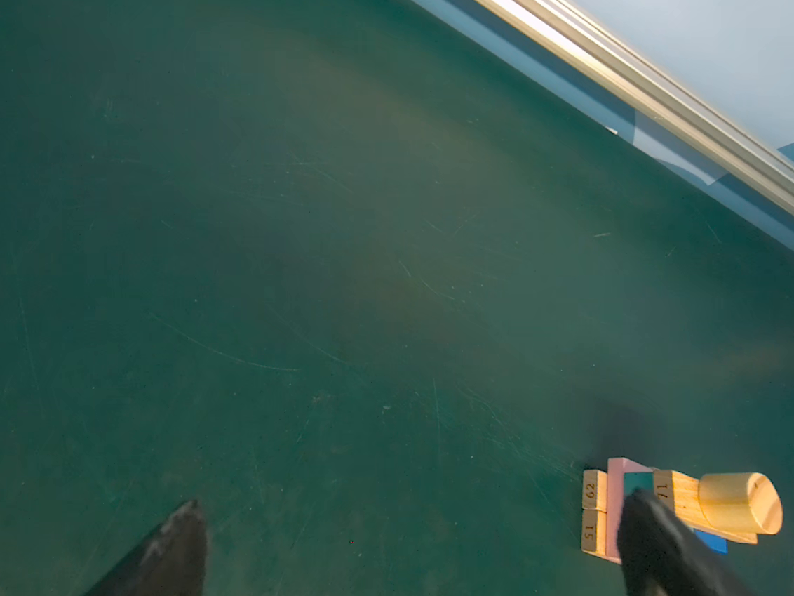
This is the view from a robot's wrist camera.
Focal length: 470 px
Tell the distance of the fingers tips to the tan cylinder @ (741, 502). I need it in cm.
27.4

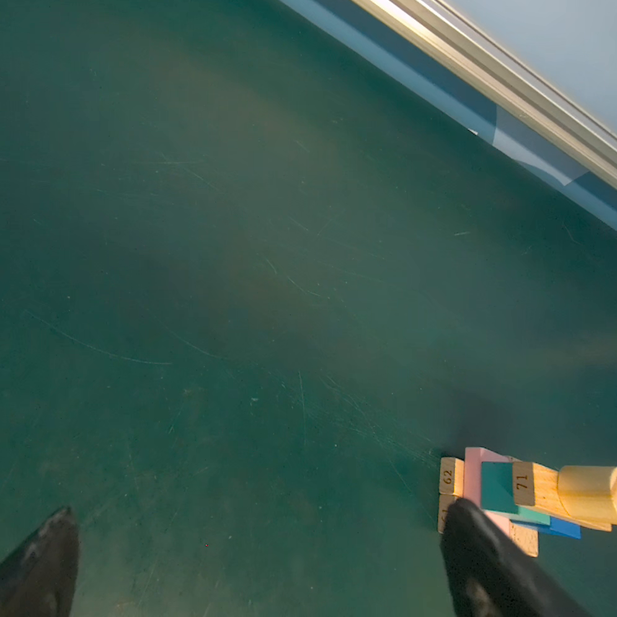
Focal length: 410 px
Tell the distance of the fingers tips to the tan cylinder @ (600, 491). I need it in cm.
26.1

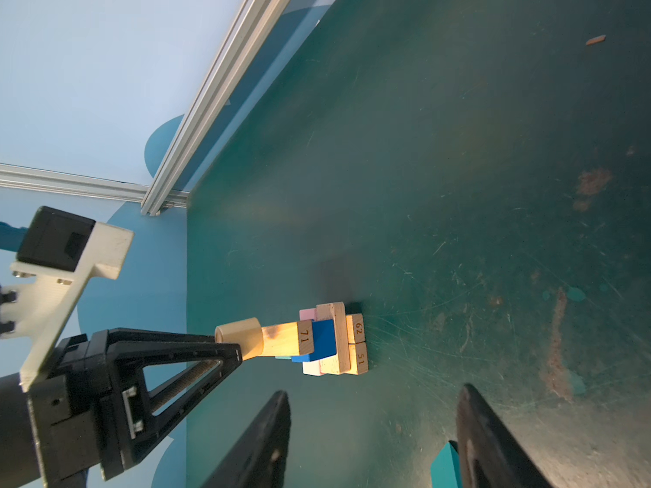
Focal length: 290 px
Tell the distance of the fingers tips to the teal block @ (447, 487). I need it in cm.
15.4

